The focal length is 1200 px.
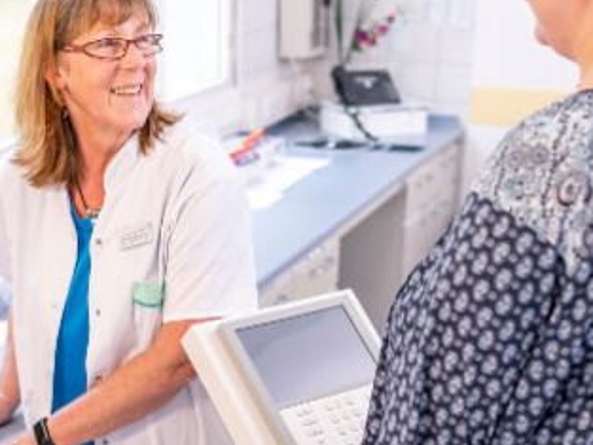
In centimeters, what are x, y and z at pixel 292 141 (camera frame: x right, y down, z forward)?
(-2, -31, 462)

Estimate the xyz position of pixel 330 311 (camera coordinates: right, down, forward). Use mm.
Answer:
(50, 133, 1793)

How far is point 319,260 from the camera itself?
3551 millimetres

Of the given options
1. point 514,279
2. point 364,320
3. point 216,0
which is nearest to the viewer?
point 514,279

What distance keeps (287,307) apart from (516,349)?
1.98ft

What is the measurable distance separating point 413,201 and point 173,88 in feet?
3.17

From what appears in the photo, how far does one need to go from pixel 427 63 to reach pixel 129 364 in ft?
11.1

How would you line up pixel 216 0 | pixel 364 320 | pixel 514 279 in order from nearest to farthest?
pixel 514 279 < pixel 364 320 < pixel 216 0

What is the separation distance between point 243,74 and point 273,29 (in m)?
0.33

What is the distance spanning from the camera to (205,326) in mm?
1624

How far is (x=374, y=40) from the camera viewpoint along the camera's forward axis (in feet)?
16.5

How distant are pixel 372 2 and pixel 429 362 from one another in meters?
3.95

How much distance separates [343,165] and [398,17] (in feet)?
3.29

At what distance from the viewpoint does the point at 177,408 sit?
1.90m

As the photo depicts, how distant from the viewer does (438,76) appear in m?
5.00

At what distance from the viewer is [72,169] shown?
1946mm

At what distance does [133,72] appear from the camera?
188 centimetres

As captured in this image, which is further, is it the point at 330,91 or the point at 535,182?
the point at 330,91

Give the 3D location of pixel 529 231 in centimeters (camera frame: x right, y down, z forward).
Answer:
(22, 1, 114)

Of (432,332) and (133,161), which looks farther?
(133,161)

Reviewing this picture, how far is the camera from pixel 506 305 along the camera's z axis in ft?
3.76

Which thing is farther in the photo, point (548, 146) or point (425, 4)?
point (425, 4)

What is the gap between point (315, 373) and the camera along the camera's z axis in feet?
5.63
